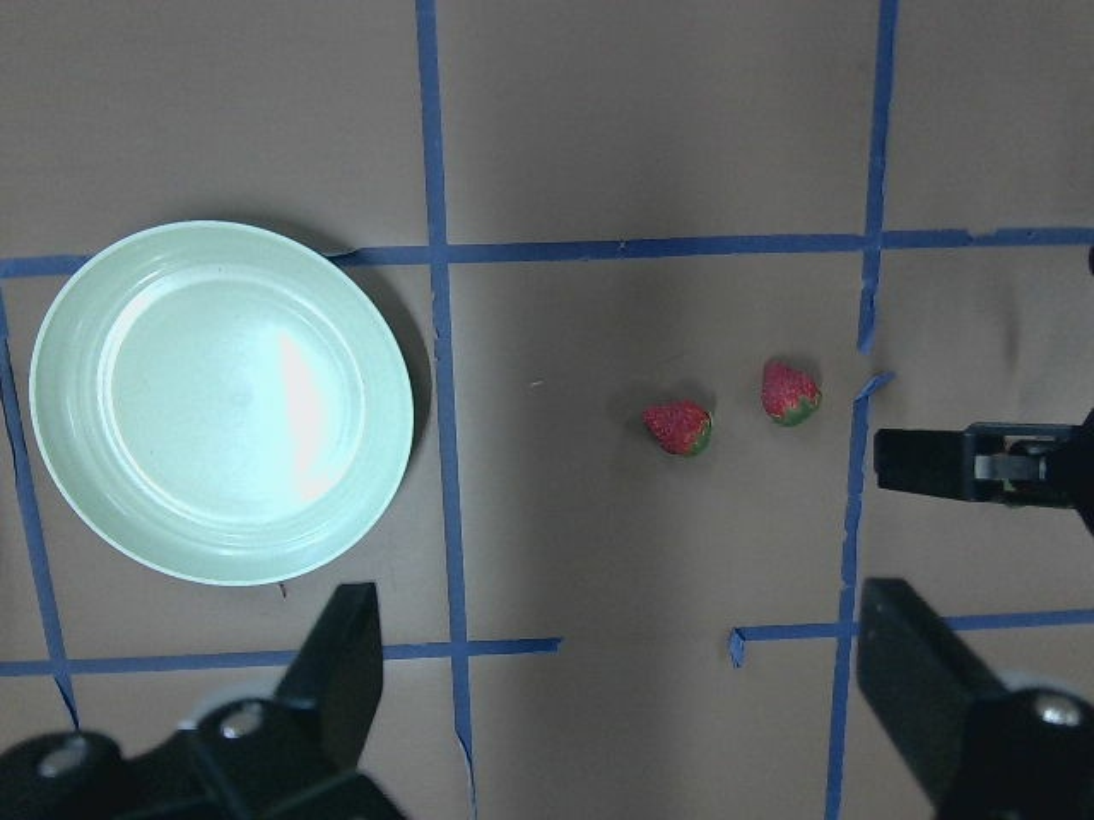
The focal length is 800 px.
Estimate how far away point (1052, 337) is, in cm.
46.0
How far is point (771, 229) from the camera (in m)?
0.436
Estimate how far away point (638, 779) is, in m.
0.516
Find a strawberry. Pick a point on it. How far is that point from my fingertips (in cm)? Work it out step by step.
Where the fingertips would meet: pixel (617, 601), depth ≈ 15.9 cm
Strawberry: pixel (677, 426), depth ≈ 43.3 cm
Forward = object depth - fingertip depth = 43.3 - 15.9 = 27.4 cm
Right of the fingertips ≈ 5.2 cm
Down from the fingertips ≈ -2.8 cm
Total distance = √(forward² + right² + down²) = √(27.4² + 5.2² + (-2.8)²) = 28.0 cm
